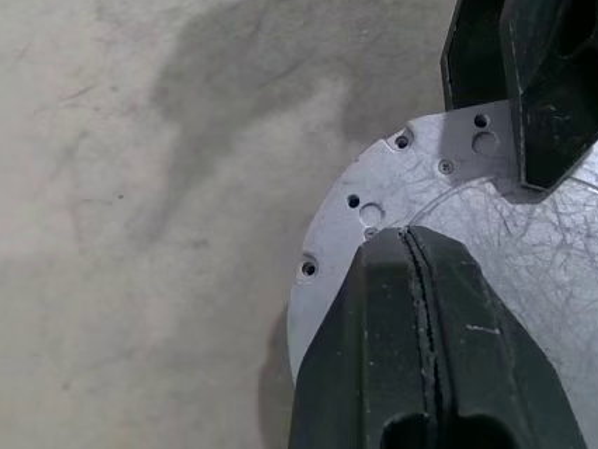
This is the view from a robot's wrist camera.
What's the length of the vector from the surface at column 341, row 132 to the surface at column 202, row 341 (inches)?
About 2.6 in.
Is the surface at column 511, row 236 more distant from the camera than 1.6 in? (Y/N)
Y.
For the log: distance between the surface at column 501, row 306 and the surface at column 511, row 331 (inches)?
About 0.2 in.
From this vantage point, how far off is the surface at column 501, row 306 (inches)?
About 2.8 in.
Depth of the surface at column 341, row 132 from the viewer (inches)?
About 6.0 in.
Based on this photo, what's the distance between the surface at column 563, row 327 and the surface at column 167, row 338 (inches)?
About 3.7 in.
